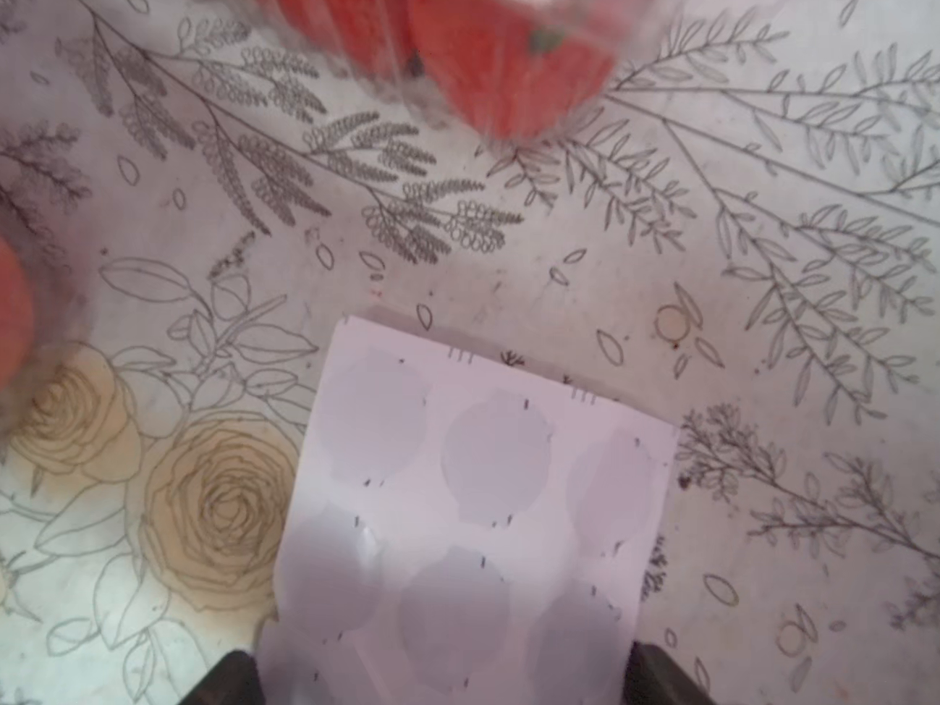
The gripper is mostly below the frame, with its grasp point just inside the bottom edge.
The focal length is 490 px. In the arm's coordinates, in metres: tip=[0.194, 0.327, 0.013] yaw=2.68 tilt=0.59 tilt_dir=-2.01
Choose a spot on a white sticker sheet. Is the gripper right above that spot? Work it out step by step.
White sticker sheet: at (475, 510)
Where the gripper would land: (443, 681)
Gap right in the image ≈ 0.007 m
Gap up in the image ≈ 0.031 m
Image right, in the arm's axes = (cos(yaw), sin(yaw)) = (cos(2.68), sin(2.68)) = (-0.895, 0.445)
Image up, in the arm's axes = (-sin(yaw), cos(yaw)) = (-0.445, -0.895)
Move = gap right × image right + gap up × image up = 0.007 × (-0.895, 0.445) + 0.031 × (-0.445, -0.895) = (-0.020, -0.025) m
Goal = tip + move = (0.194, 0.327) + (-0.020, -0.025) = (0.174, 0.302) m
Length of the move = √((-0.020)² + (-0.025)²) = 0.032 m
Lined up (within 0.02 m)? 0.032 ≥ 0.02, so no
